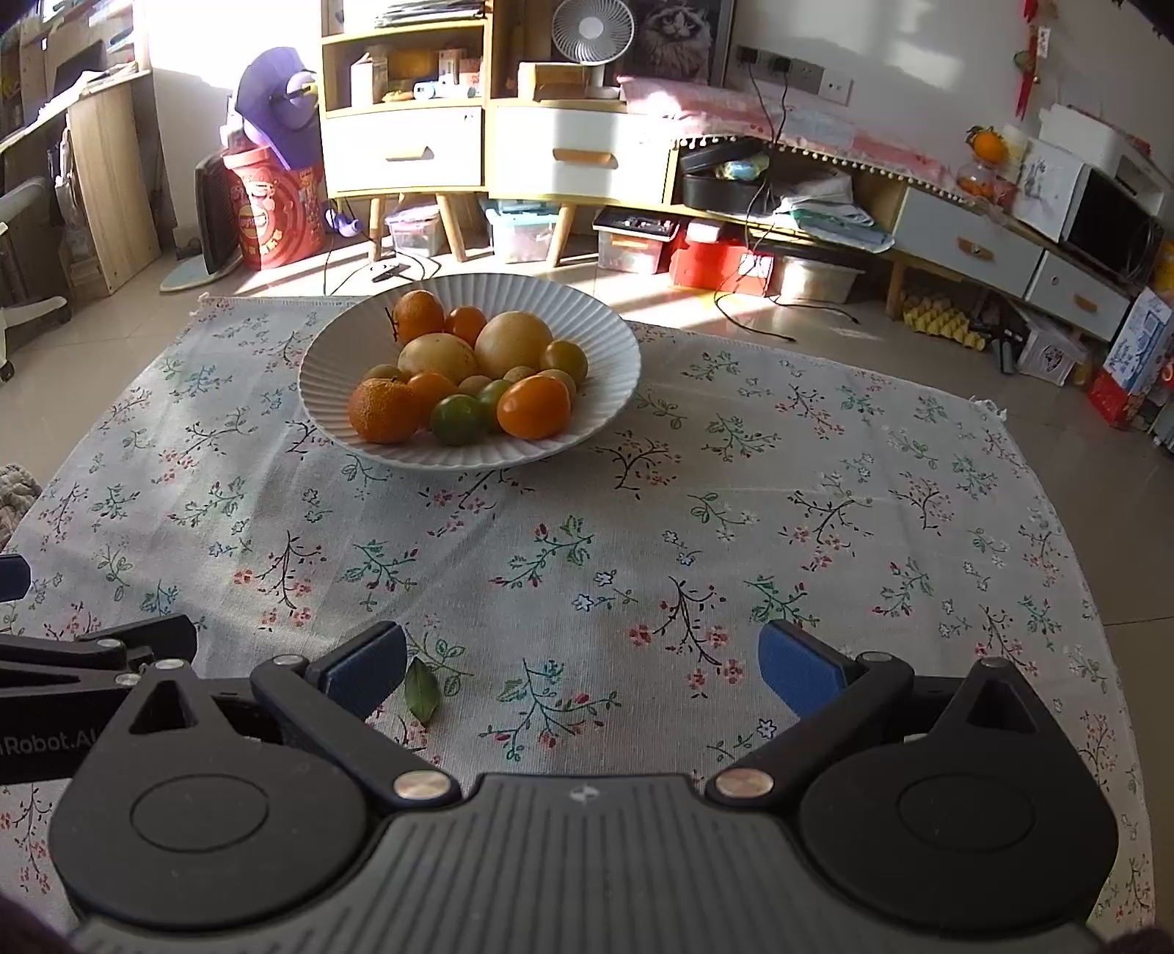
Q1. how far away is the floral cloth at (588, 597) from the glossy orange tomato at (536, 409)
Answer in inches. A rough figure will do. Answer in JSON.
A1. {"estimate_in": 4}

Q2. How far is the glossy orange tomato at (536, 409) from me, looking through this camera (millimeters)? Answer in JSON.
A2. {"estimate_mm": 265}

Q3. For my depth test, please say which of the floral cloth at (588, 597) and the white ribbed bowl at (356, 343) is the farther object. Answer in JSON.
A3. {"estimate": "white ribbed bowl"}

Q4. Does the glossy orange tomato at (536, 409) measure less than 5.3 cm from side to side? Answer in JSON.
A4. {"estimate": true}

